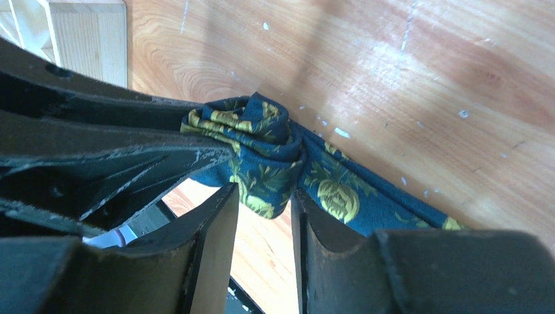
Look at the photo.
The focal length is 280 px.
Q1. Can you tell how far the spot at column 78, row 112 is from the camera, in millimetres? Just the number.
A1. 121

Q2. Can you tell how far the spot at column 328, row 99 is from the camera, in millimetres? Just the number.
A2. 144

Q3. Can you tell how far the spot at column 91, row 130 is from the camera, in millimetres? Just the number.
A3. 111

